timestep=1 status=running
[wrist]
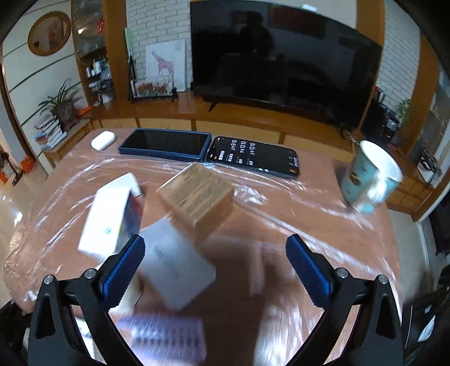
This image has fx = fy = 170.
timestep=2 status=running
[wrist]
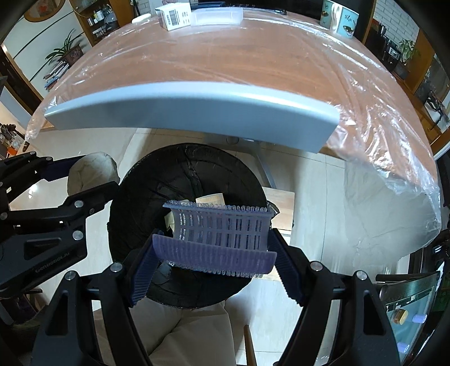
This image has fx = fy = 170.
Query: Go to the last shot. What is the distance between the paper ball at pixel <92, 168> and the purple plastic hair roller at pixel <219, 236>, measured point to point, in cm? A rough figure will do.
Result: They're about 12 centimeters apart.
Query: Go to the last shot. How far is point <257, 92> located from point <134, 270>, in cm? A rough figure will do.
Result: 11 centimeters or so.
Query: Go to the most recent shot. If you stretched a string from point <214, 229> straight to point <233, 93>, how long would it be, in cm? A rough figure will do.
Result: The distance is about 9 centimeters.
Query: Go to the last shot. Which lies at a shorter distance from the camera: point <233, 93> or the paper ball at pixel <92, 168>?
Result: Point <233, 93> is nearer.
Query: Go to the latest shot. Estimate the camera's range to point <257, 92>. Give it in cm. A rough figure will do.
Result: 8 centimeters or so.
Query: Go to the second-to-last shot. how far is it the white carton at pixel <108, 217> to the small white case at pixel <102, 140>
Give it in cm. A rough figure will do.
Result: About 23 centimeters.
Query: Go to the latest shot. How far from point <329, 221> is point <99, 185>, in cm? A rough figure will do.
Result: 103 centimeters
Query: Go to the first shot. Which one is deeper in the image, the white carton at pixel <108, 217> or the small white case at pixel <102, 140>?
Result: the small white case
